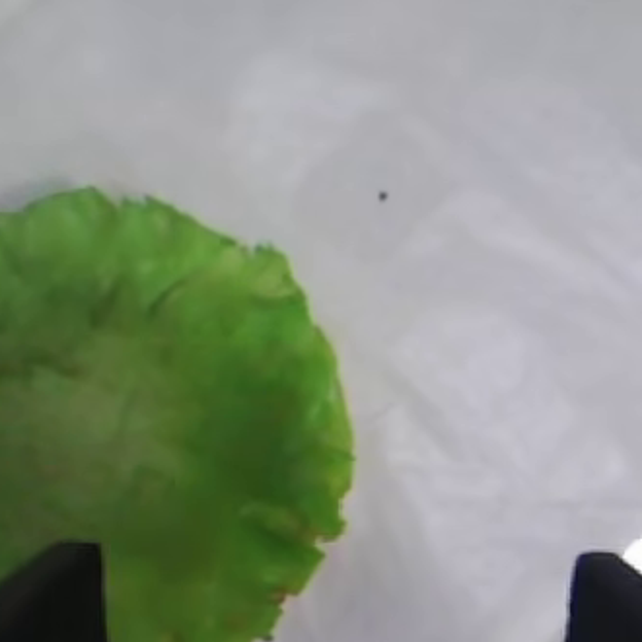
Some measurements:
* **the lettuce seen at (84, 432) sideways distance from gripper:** left: 2.2 inches
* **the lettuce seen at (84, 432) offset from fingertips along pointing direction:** 3.4 inches
